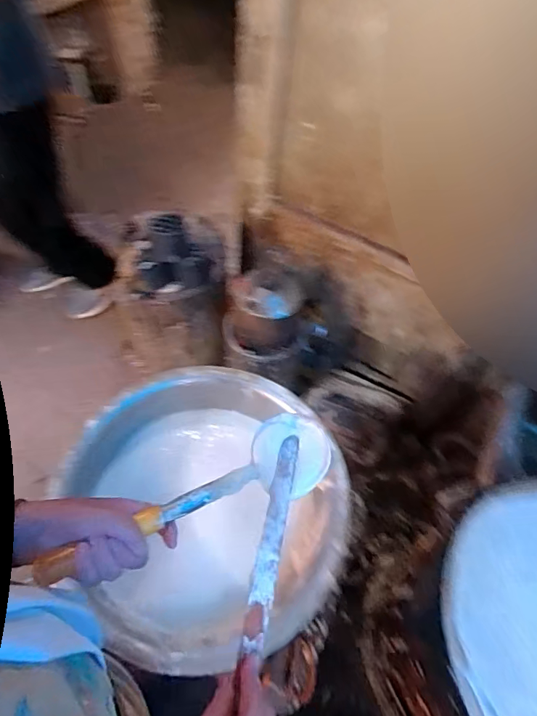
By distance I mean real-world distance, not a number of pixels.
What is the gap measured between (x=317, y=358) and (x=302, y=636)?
88.3cm

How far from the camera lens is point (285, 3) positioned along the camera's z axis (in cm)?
92.4

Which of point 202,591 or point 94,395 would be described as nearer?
point 202,591

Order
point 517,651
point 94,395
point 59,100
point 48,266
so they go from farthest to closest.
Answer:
point 59,100 > point 48,266 > point 94,395 > point 517,651

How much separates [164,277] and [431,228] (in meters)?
0.745

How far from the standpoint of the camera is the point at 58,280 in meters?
1.746

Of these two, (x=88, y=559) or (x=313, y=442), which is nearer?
(x=88, y=559)

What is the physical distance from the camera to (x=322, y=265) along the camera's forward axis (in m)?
1.350

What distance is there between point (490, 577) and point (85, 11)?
9.066ft

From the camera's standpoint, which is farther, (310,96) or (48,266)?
(48,266)

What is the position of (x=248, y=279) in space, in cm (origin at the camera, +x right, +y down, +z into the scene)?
(-5.5, -21.6, 119.9)

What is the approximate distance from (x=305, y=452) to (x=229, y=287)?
0.708 m

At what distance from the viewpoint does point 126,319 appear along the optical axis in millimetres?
1691

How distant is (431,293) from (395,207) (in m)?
0.262

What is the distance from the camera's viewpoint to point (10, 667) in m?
0.271

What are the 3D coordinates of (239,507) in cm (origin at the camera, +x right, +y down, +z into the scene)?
(-5.3, 27.8, 80.9)

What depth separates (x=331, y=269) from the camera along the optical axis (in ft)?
4.424

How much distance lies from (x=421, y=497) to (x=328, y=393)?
1.815 ft

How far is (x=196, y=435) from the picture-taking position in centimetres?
93.8

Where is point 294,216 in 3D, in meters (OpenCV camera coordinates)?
(0.077, -0.413, 1.261)

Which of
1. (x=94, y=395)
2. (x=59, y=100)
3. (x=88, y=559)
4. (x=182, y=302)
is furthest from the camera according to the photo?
(x=59, y=100)

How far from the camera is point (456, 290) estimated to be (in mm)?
1218

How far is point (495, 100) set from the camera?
98.5 centimetres
